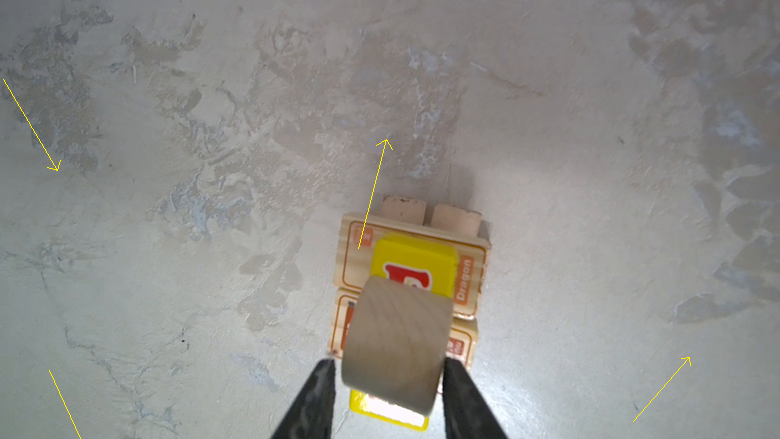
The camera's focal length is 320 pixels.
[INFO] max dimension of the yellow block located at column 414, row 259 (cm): 2.8
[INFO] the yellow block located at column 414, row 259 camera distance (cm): 10.9
